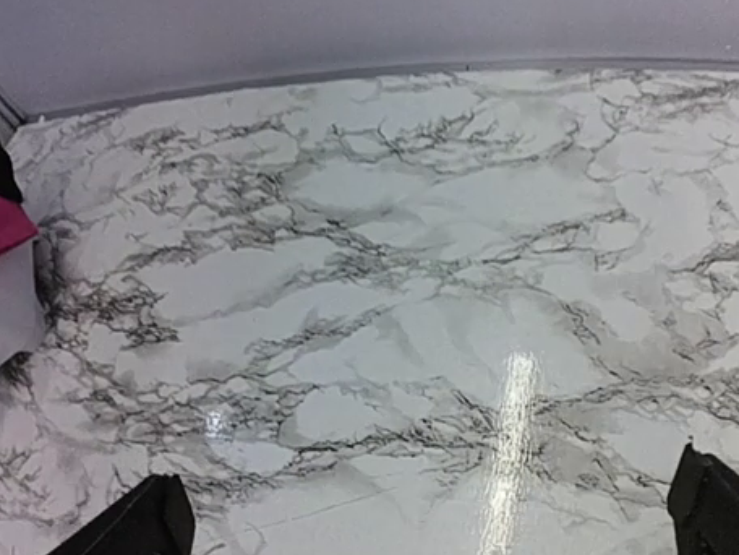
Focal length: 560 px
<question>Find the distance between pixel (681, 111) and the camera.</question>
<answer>44.4 cm.</answer>
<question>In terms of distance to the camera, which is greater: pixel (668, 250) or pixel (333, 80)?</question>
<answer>Pixel (333, 80).</answer>
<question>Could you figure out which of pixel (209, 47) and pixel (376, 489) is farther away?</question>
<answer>Pixel (209, 47).</answer>
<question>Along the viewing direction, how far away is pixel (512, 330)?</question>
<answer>40.3 cm.</answer>
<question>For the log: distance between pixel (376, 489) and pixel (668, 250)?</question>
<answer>28.2 cm.</answer>
